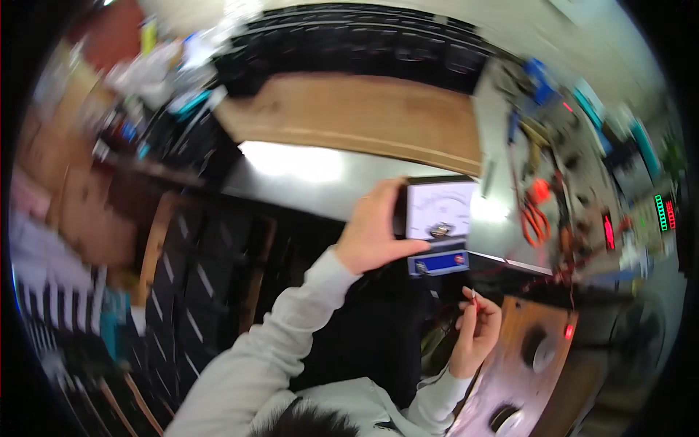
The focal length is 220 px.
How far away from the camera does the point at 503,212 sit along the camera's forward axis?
0.33 m

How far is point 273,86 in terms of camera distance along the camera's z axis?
0.42 meters

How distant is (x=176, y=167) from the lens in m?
0.37

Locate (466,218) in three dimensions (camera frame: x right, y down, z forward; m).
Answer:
(0.159, -0.004, 0.284)

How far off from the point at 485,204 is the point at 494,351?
1.106 ft

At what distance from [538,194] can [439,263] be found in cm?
25.7

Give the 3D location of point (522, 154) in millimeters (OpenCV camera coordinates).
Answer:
(378, -149, 373)

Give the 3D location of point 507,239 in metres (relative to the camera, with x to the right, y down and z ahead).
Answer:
(0.264, 0.030, 0.313)

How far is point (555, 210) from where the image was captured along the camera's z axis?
0.34 m

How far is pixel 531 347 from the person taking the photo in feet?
1.14

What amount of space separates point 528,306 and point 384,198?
454 millimetres

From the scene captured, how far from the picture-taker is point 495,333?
0.790 ft

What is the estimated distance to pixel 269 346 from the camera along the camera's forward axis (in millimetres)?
273

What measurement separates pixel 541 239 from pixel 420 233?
0.905 feet

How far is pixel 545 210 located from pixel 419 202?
34.7 cm

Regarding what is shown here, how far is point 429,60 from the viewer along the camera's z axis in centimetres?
38.6

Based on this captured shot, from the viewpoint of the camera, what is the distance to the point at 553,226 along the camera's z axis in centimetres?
33.5

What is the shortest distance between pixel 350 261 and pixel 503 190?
0.32 metres
